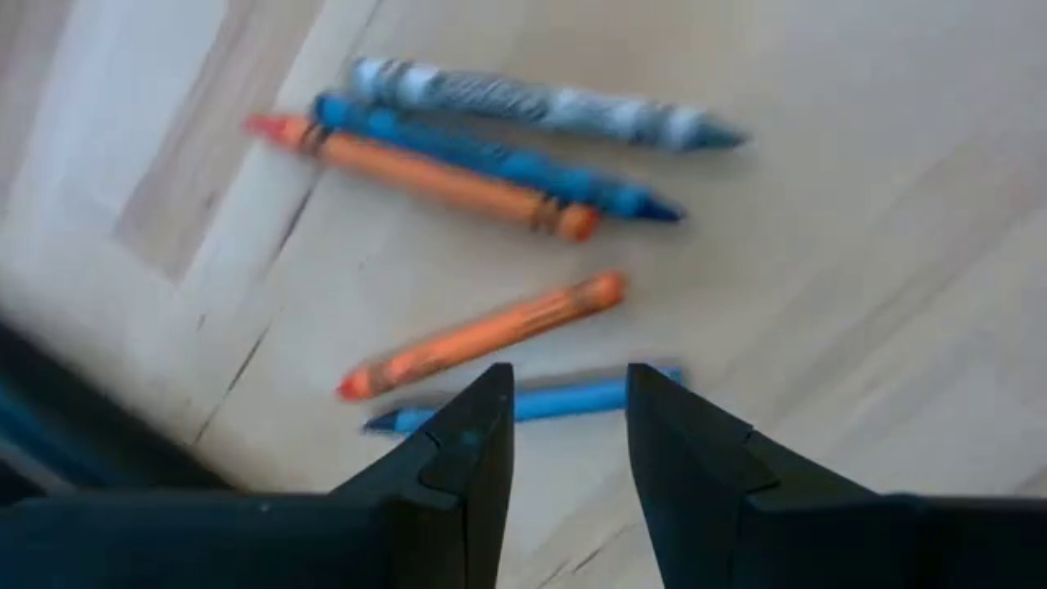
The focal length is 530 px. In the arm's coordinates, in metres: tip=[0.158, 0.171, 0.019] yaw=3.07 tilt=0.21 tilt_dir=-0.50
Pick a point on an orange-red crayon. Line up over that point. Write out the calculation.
Orange-red crayon: at (573, 303)
Where the gripper would land: (588, 340)
Offset right in the image ~ -0.004 m
Offset up in the image ~ 0.012 m
Image right, in the arm's axes = (cos(yaw), sin(yaw)) = (cos(3.07), sin(3.07)) = (-0.997, 0.072)
Image up, in the arm's axes = (-sin(yaw), cos(yaw)) = (-0.072, -0.997)
Move = offset right * image right + offset up * image up = -0.004 * (-0.997, 0.072) + 0.012 * (-0.072, -0.997) = (0.003, -0.012) m
New position = tip + move = (0.158, 0.171) + (0.003, -0.012) = (0.161, 0.159) m
Length of the move = sqrt(0.003**2 + (-0.012)**2) = 0.012 m
Already lined up (within 0.02 m)? 0.012 < 0.02, so yes
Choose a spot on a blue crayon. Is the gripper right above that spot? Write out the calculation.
Blue crayon: at (576, 185)
Where the gripper would land: (588, 340)
Offset right in the image ~ -0.003 m
Offset up in the image ~ 0.041 m
Image right, in the arm's axes = (cos(yaw), sin(yaw)) = (cos(3.07), sin(3.07)) = (-0.997, 0.072)
Image up, in the arm's axes = (-sin(yaw), cos(yaw)) = (-0.072, -0.997)
Move = offset right * image right + offset up * image up = -0.003 * (-0.997, 0.072) + 0.041 * (-0.072, -0.997) = (0.000, -0.041) m
New position = tip + move = (0.158, 0.171) + (0.000, -0.041) = (0.158, 0.130) m
Length of the move = sqrt(0.000**2 + (-0.041)**2) = 0.041 m
Lined up (within 0.02 m)? 0.041 >= 0.02, so no
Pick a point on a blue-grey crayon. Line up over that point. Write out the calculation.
Blue-grey crayon: at (409, 84)
Where the gripper would land: (588, 340)
Offset right in the image ~ -0.042 m
Offset up in the image ~ 0.063 m
Image right, in the arm's axes = (cos(yaw), sin(yaw)) = (cos(3.07), sin(3.07)) = (-0.997, 0.072)
Image up, in the arm's axes = (-sin(yaw), cos(yaw)) = (-0.072, -0.997)
Move = offset right * image right + offset up * image up = -0.042 * (-0.997, 0.072) + 0.063 * (-0.072, -0.997) = (0.037, -0.066) m
New position = tip + move = (0.158, 0.171) + (0.037, -0.066) = (0.195, 0.105) m
Length of the move = sqrt(0.037**2 + (-0.066)**2) = 0.076 m
Already lined up (within 0.02 m)? 0.076 >= 0.02, so no
